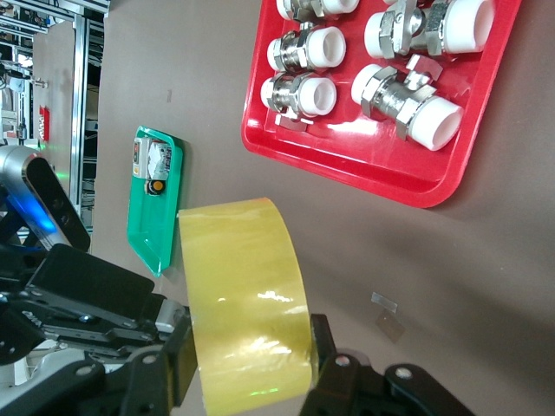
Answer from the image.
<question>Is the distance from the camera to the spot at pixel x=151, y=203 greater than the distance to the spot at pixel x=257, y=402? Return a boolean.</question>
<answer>true</answer>
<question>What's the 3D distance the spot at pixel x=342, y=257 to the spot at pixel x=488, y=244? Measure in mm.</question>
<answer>160 mm</answer>
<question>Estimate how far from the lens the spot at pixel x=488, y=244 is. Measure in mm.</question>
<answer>280 mm</answer>
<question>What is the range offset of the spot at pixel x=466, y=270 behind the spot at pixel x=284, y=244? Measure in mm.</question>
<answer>147 mm</answer>
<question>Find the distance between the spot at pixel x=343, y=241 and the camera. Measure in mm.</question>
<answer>398 mm</answer>
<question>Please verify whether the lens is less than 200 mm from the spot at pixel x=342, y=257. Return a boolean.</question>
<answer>false</answer>
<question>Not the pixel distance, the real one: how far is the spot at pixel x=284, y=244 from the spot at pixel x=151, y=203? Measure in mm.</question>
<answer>797 mm</answer>
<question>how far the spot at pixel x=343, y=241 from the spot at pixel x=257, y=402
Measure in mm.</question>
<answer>277 mm</answer>
